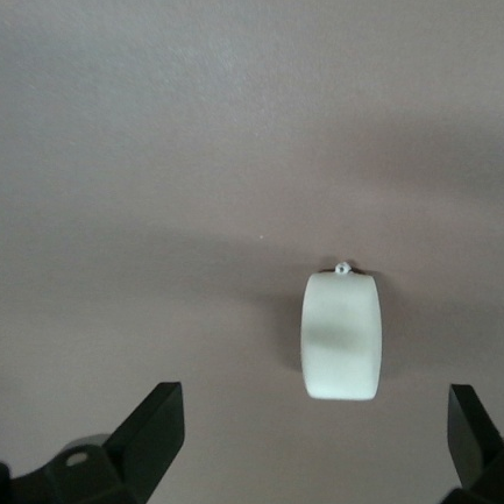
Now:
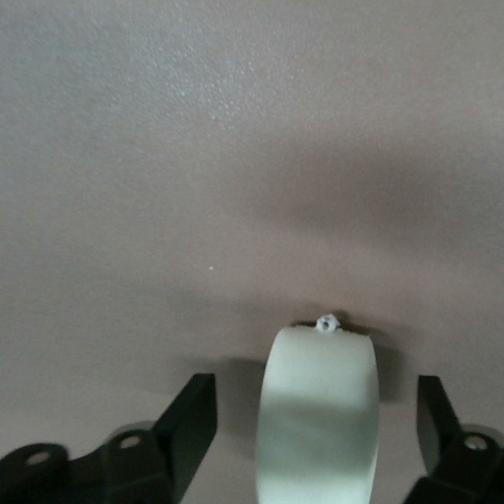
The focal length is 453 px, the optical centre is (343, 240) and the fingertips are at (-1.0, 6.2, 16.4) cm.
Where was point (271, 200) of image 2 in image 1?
[296, 171]
